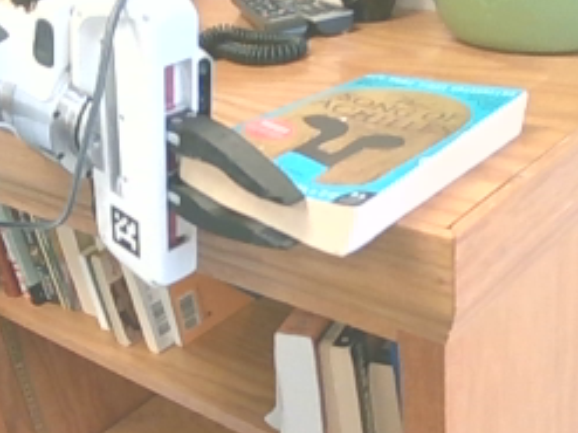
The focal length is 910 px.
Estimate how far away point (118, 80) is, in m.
0.560
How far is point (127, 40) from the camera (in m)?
0.535
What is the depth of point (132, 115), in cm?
56.5
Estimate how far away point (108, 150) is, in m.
0.608
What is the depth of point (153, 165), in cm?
57.3
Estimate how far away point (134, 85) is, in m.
0.549
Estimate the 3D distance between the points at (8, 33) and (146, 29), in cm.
14.6
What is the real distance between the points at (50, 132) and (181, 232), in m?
0.110
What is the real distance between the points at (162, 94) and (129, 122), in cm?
3.7
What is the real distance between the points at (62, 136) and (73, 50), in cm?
6.2
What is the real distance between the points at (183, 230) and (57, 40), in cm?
14.8
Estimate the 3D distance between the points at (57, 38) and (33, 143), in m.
0.086
